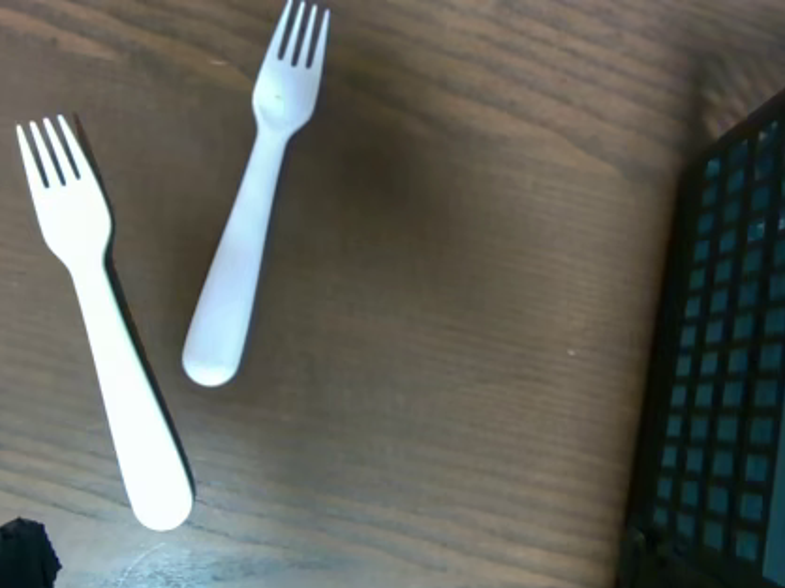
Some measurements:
[INFO] fingertip-to-dark basket located at (780, 481) lateral offset: 0.134 m to the right.
[INFO] end effector to the dark basket located at (780, 481) axial: 0.072 m.
